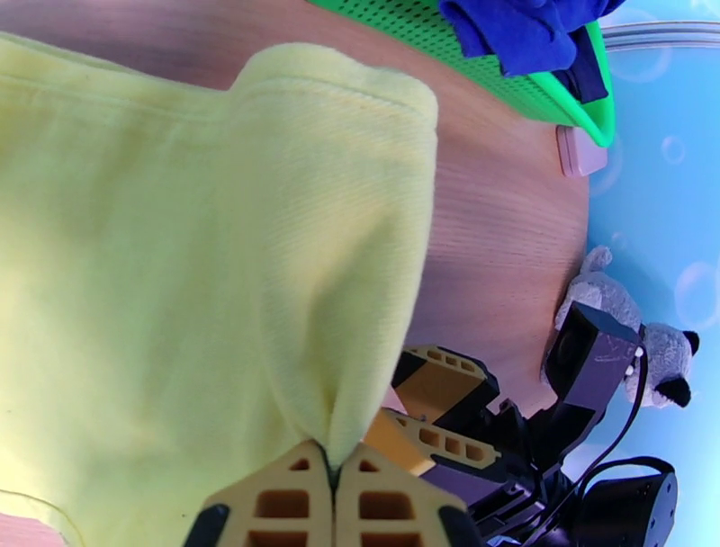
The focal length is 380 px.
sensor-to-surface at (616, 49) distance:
42.1 cm
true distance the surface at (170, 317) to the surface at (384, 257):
14.0 cm
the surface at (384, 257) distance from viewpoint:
8.7 cm
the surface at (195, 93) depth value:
17.4 cm
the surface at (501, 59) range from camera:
14.5 cm
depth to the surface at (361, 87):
8.3 cm
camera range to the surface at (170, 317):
18.4 cm
